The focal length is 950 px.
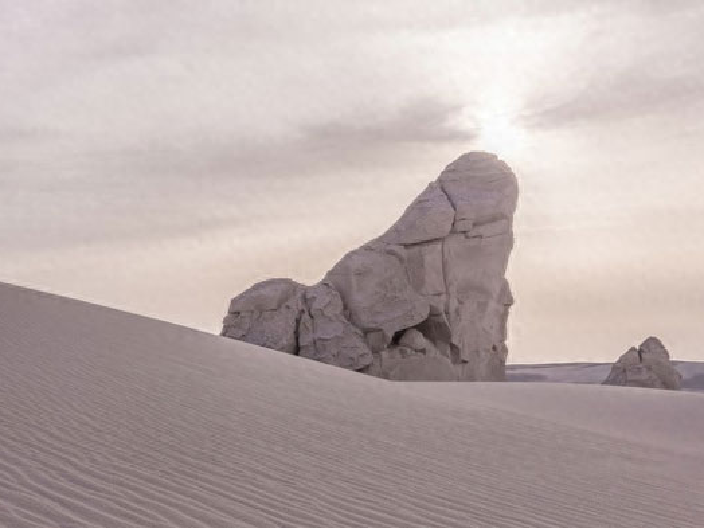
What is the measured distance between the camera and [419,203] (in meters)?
32.0

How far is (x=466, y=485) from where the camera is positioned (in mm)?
7903

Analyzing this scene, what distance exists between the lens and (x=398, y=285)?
99.3 ft

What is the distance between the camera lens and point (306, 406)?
11182 mm

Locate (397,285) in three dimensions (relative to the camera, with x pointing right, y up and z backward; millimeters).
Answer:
(1434, -685, -30230)

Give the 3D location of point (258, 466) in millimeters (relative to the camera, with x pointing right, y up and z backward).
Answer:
(-734, -1596, -7490)

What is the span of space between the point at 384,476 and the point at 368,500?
102cm

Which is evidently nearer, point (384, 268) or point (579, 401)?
point (579, 401)

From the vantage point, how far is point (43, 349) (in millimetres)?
12264

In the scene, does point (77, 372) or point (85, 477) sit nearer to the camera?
point (85, 477)

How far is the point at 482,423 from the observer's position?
12.1 m

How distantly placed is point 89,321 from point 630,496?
976 cm

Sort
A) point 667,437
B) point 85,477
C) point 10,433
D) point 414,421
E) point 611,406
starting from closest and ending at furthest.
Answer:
point 85,477, point 10,433, point 414,421, point 667,437, point 611,406

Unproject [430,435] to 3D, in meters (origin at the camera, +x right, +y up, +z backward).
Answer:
(0.86, -1.89, -10.43)

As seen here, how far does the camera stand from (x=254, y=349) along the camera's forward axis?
56.5 ft

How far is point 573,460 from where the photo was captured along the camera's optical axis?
33.9 feet

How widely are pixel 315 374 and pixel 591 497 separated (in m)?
7.38

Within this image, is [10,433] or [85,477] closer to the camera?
[85,477]

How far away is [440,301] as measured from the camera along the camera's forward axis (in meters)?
30.9

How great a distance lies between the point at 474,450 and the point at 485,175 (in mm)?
22980

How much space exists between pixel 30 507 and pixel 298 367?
1007 centimetres

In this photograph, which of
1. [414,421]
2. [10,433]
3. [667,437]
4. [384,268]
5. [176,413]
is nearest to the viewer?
[10,433]

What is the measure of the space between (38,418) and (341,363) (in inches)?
801
